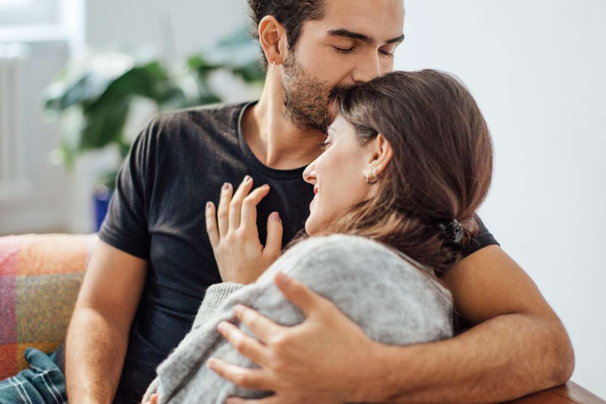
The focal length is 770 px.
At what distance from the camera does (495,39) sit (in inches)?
72.2

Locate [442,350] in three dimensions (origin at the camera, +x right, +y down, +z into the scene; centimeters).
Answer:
(19, 20, 105)

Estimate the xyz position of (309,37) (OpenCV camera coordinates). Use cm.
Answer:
(1, -31, 147)

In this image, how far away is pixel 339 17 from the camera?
1.42 m

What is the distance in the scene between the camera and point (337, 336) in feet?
3.21

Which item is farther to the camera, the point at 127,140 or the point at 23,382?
the point at 127,140

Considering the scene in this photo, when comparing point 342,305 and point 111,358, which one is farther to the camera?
point 111,358

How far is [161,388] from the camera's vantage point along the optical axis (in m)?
1.08

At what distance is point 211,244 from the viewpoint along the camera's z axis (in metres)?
1.50

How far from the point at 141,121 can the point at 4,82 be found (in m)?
0.61

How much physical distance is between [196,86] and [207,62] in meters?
0.09

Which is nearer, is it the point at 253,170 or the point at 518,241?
the point at 253,170

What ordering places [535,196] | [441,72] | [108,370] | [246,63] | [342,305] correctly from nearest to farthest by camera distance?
[342,305], [441,72], [108,370], [535,196], [246,63]

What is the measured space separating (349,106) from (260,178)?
0.31 meters

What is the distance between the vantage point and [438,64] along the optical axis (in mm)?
2080

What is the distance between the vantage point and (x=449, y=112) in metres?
1.15

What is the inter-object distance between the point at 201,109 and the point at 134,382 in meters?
0.59

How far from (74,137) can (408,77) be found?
1.82 m

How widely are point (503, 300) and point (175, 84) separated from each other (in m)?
1.84

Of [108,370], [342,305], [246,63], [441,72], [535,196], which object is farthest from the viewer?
[246,63]

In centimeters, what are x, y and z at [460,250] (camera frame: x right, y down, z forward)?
(25, 8, 125)

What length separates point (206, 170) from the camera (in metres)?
1.55

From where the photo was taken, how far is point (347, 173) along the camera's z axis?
47.9 inches
